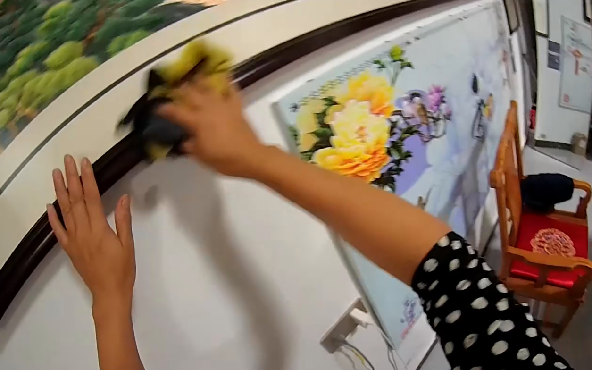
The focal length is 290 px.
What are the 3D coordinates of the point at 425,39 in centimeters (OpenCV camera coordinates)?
(38.7, -46.5, 75.8)

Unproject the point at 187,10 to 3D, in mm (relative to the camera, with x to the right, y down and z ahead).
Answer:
(-168, -258, 353)

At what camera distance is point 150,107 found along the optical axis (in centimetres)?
31.4

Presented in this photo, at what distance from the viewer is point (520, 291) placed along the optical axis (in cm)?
99.9

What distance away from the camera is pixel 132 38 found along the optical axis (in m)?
0.316

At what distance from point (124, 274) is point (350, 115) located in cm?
51.3

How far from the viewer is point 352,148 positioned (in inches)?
24.32

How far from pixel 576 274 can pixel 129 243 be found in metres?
1.388

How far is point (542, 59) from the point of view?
5.846 feet

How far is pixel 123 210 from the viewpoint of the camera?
11.34 inches

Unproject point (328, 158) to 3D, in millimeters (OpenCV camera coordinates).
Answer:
(64, -53, 579)

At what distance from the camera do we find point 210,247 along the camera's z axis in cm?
48.7

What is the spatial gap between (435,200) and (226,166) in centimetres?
83.6

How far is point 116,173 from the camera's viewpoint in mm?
313

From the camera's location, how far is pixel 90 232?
10.09 inches

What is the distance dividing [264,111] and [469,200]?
1.141 m

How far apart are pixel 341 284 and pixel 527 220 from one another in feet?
3.835
